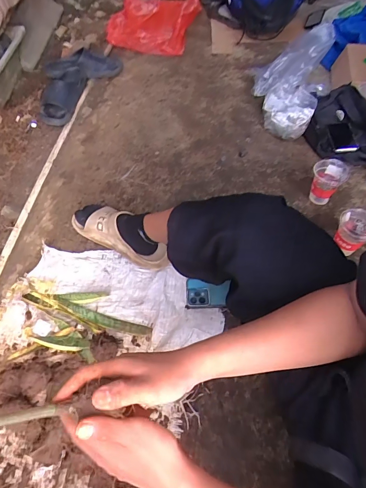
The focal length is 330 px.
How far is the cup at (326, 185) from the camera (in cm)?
95.1
